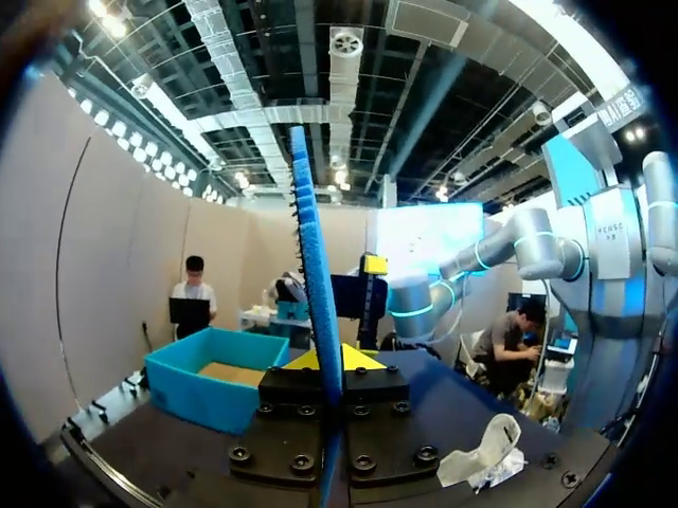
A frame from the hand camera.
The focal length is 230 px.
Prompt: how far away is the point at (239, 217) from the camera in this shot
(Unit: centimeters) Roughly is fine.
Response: It's 255 centimeters away.

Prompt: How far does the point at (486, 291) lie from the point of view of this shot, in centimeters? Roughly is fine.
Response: The camera is 207 centimeters from the point at (486, 291).

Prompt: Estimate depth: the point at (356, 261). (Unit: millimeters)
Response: Its depth is about 2428 millimeters.

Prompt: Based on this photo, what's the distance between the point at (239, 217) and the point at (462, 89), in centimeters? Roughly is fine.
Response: I get 451 centimeters.

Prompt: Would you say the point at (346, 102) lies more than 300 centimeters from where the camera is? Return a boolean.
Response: true

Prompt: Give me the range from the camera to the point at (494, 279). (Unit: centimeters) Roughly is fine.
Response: I'd estimate 208 centimeters.

